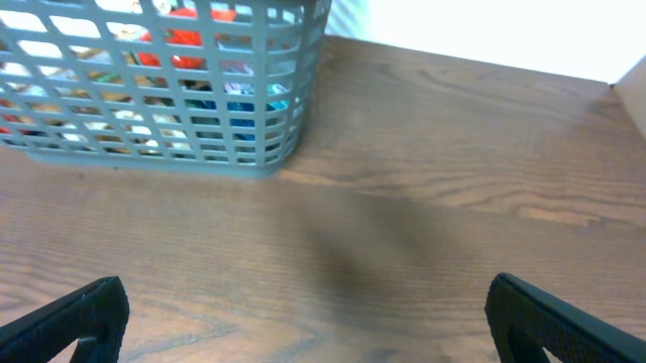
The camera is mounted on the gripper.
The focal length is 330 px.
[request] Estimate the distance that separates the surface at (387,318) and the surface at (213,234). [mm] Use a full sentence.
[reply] Going straight from the surface at (387,318) to the surface at (213,234) covers 211mm.
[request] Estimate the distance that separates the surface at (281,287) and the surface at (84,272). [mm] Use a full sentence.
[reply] Going straight from the surface at (281,287) to the surface at (84,272) covers 202mm.
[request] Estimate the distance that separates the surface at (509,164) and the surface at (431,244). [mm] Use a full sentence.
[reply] Going straight from the surface at (509,164) to the surface at (431,244) covers 200mm.
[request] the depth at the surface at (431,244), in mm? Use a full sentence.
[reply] The z-distance from the camera to the surface at (431,244) is 397mm.
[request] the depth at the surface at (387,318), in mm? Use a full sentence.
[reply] Looking through the camera, the surface at (387,318) is about 342mm away.
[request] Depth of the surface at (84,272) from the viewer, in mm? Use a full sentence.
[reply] The surface at (84,272) sits 333mm from the camera.
